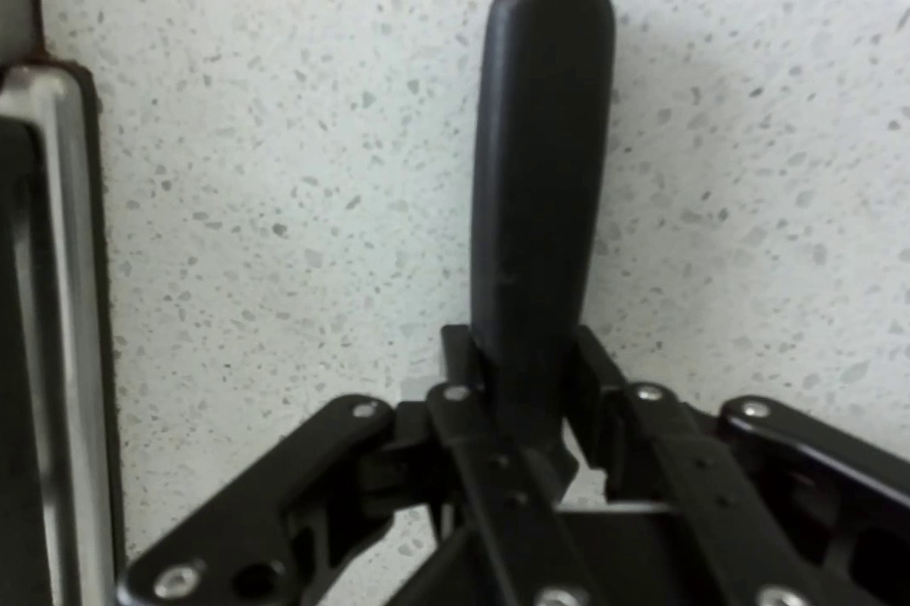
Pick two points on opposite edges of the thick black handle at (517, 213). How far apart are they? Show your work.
Actual size ≈ 2.7 cm
Opposite edges: (472, 209), (593, 221)
Size in pixels = √((593 - 472)² + (221 - 209)²) = 122 px
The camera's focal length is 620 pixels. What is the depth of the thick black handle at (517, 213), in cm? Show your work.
Distance = focal length · actual size / size in pixels = 620 · 2.7 / 122 = 13.7 cm
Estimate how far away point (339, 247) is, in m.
0.171
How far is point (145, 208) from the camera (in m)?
0.175
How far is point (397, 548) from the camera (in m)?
0.199
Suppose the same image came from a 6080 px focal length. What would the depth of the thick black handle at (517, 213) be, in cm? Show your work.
Distance = focal length · actual size / size in pixels = 6080 · 2.7 / 122 = 134.6 cm
